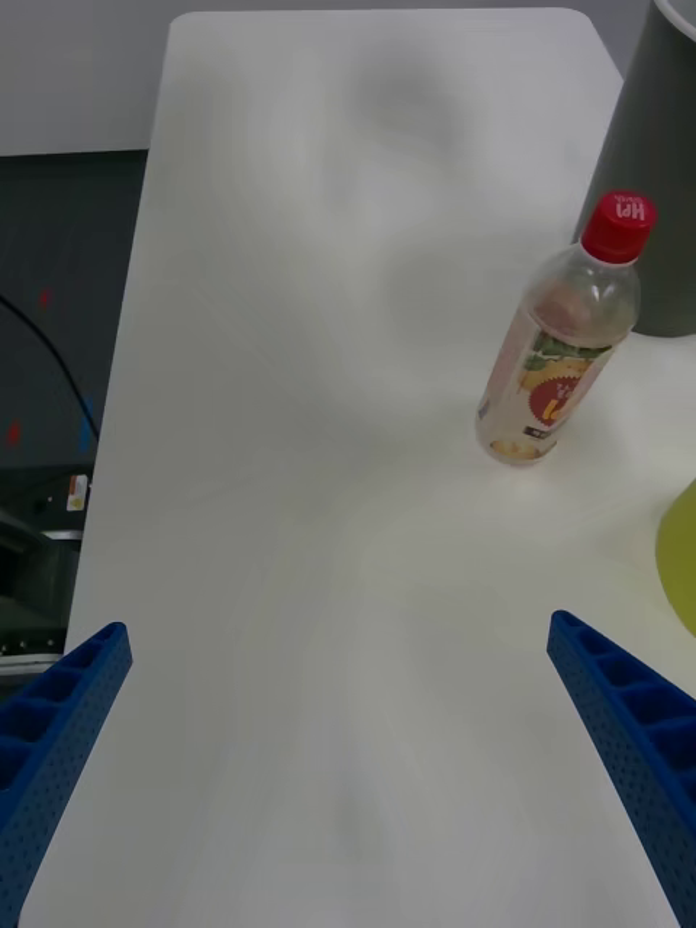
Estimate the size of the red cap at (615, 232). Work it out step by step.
Actual span: about 3.5 cm
Opposite edges: (603, 259), (635, 194)
Apparent span = sqrt((635 - 603)^2 + (259 - 194)^2) = 72 px
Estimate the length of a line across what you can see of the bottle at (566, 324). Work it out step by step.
Actual span: about 6.3 cm
Opposite edges: (524, 297), (611, 354)
Apparent span = sqrt((611 - 524)^2 + (354 - 297)^2) = 104 px
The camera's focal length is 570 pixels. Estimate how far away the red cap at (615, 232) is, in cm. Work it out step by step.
Depth = focal length * actual span / apparent span = 570 * 3.5 / 72 = 27.7 cm
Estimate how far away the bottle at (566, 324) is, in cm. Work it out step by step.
Depth = focal length * actual span / apparent span = 570 * 6.3 / 104 = 34.5 cm
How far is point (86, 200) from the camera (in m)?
1.691
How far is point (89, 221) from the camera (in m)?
1.650
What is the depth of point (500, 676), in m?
0.377
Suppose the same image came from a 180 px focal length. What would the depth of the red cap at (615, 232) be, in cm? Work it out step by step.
Depth = focal length * actual span / apparent span = 180 * 3.5 / 72 = 8.8 cm
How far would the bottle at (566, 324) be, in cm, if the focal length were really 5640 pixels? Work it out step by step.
Depth = focal length * actual span / apparent span = 5640 * 6.3 / 104 = 341.7 cm
